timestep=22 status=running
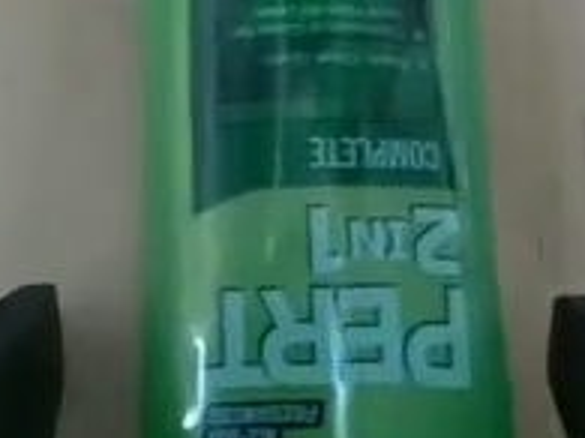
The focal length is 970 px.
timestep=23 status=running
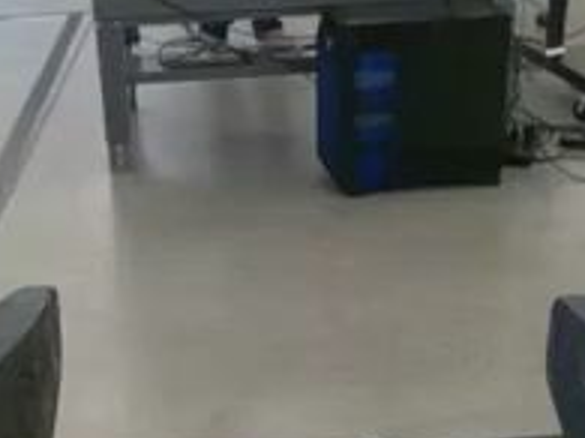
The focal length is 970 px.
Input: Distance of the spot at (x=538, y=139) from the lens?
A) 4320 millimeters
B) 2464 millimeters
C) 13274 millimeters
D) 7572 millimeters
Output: B)
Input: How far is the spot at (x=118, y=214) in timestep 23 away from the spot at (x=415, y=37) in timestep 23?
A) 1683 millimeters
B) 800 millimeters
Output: B)
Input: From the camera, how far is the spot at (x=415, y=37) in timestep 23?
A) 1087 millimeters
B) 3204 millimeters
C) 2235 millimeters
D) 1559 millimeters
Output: C)
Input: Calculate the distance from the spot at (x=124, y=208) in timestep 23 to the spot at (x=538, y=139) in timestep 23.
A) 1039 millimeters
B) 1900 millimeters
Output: A)
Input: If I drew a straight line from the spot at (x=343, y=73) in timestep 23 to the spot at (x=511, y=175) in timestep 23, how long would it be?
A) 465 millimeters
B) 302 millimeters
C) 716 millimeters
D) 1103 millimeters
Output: A)
